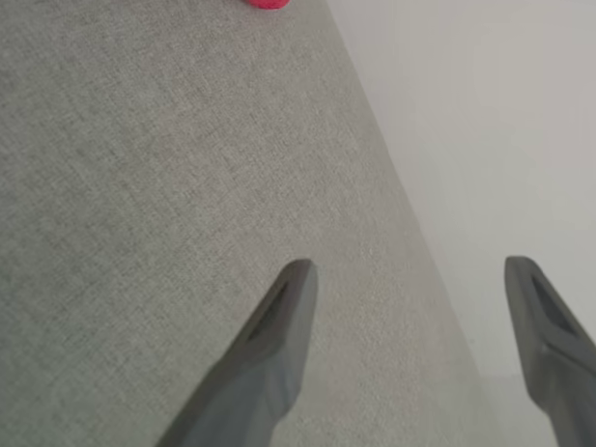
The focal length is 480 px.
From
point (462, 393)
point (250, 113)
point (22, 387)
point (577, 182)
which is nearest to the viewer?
point (22, 387)

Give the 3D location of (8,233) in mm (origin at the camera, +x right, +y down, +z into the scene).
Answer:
(-77, 2, 150)

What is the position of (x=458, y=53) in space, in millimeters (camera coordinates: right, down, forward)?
(176, -190, 493)

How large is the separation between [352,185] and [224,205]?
12.4 centimetres

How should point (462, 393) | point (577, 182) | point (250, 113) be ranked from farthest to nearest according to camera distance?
point (577, 182)
point (462, 393)
point (250, 113)

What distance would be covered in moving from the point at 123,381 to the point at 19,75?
0.10 m

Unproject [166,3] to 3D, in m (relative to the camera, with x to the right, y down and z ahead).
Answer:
(-0.054, -0.093, 0.211)

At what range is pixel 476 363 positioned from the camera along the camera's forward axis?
47.2 centimetres

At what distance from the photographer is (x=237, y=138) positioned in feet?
0.75

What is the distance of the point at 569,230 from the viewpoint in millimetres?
575

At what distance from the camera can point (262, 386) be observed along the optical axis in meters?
0.08

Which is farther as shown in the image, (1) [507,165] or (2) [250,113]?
(1) [507,165]

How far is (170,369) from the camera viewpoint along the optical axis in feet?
0.59

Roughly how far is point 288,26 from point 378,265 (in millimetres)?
164

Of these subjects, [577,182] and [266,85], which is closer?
[266,85]

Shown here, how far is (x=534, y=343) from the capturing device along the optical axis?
0.07 metres

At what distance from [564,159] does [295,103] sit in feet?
1.33

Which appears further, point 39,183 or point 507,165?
point 507,165

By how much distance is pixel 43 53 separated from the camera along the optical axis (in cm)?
16.6

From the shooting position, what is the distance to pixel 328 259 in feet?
0.87

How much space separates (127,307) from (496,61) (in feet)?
1.51

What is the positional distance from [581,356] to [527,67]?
494mm

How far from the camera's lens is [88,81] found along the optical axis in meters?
0.18
